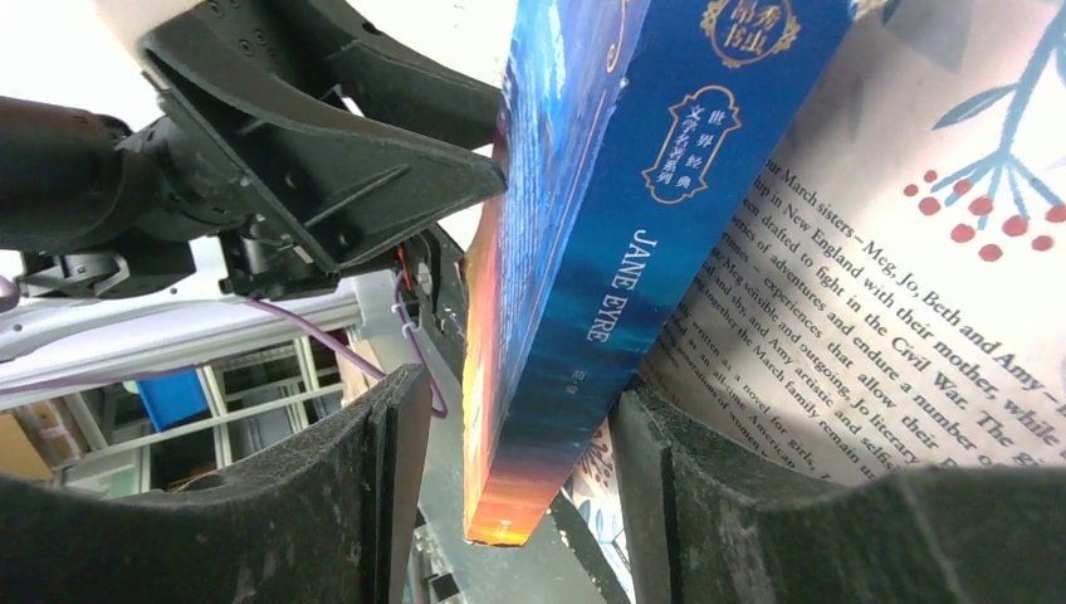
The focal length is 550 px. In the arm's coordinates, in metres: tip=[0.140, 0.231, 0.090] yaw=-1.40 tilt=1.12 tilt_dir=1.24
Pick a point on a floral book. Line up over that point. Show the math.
Floral book: pixel (860, 346)
Where the gripper would land: (517, 374)
Offset right in the picture ~ 0.070 m
Offset up in the picture ~ 0.034 m
Picture right, in the arm's axes = (cos(yaw), sin(yaw)) = (cos(-1.40), sin(-1.40)) = (0.170, -0.985)
Picture up, in the arm's axes = (-sin(yaw), cos(yaw)) = (0.985, 0.170)
Move = offset right * picture right + offset up * picture up = 0.070 * (0.170, -0.985) + 0.034 * (0.985, 0.170) = (0.045, -0.063) m
New position = tip + move = (0.140, 0.231) + (0.045, -0.063) = (0.185, 0.168) m
Length of the move = sqrt(0.045**2 + (-0.063)**2) = 0.077 m
Lined up before moving (within 0.02 m)? 0.077 >= 0.02, so no
